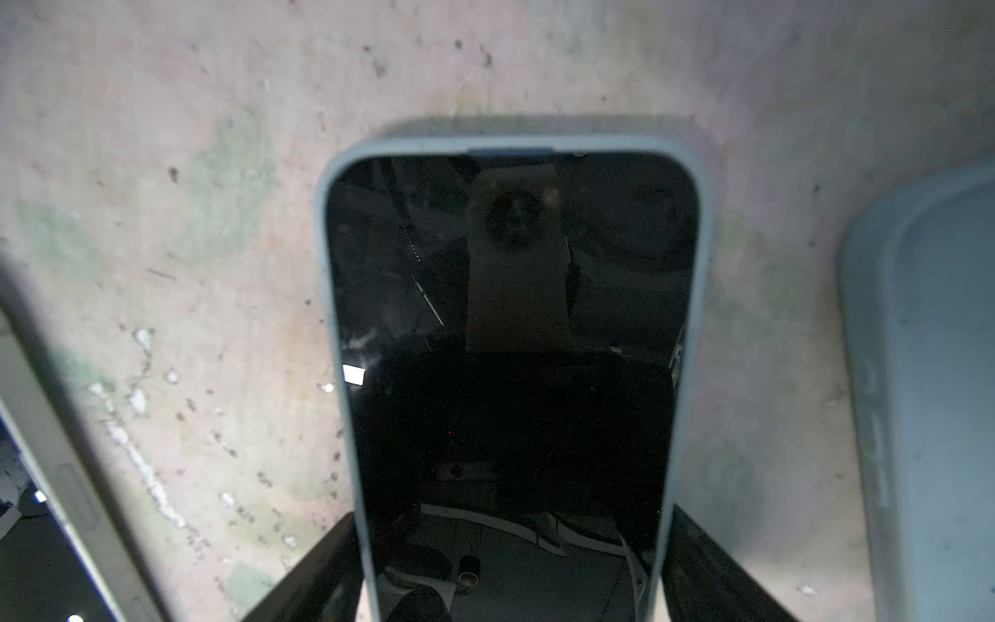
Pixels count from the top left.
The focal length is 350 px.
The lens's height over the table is 7.9cm.
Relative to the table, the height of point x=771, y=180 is 0.0cm.
